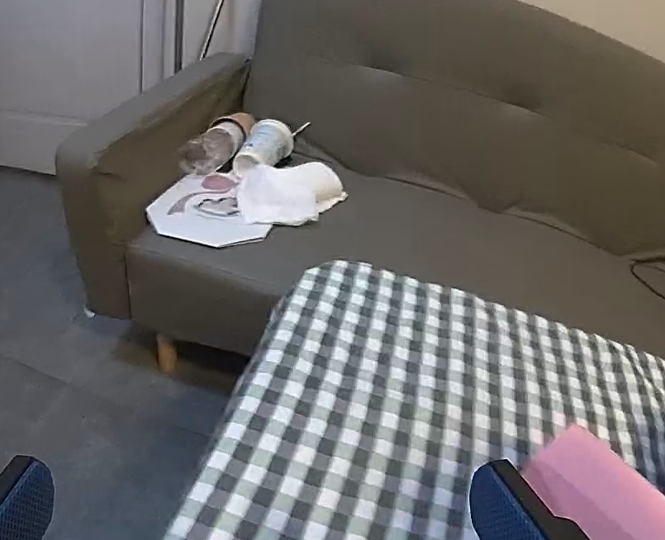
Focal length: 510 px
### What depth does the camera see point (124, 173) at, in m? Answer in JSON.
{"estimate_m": 0.743}

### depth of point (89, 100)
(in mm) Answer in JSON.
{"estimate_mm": 1318}

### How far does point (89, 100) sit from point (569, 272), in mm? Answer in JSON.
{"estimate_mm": 1327}

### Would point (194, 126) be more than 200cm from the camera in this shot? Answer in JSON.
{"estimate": false}

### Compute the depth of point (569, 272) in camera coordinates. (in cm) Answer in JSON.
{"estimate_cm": 90.7}

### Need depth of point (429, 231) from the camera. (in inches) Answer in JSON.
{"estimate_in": 36.3}

